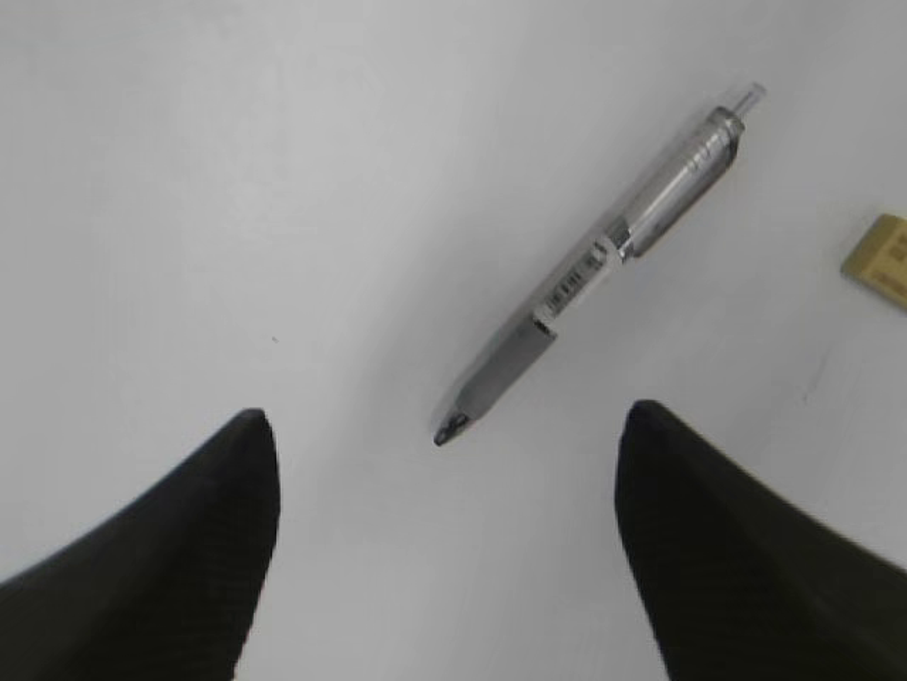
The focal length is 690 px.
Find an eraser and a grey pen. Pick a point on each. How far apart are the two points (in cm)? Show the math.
Eraser: at (876, 263), depth ≈ 20.9 cm
Grey pen: at (706, 155), depth ≈ 19.9 cm
Gap across the image ≈ 6.2 cm
Depth gap = 20.9 − 19.9 = 1.0 cm
Total distance = √(gap across the image² + depth gap²) = √(6.2² + 1.0²) = 6.3 cm
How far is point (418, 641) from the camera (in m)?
0.261
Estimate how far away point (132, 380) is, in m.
0.227
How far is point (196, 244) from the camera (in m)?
0.213
